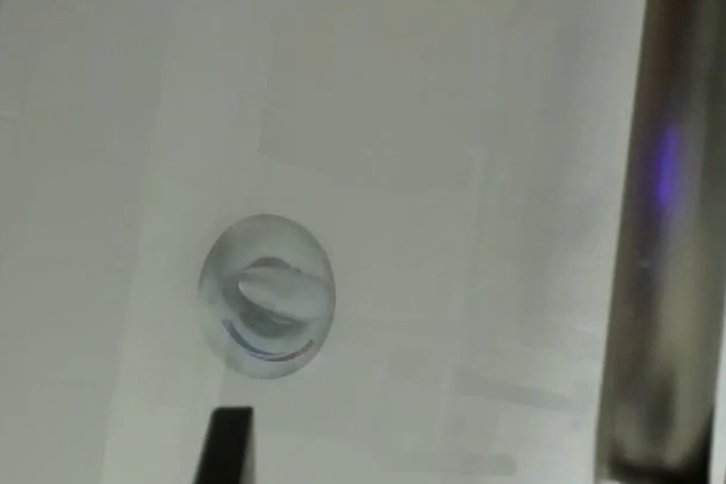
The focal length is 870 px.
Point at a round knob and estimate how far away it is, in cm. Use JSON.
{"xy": [268, 295], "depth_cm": 90.5}
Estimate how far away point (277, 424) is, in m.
0.922
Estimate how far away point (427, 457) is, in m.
0.997
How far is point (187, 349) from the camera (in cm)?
86.1
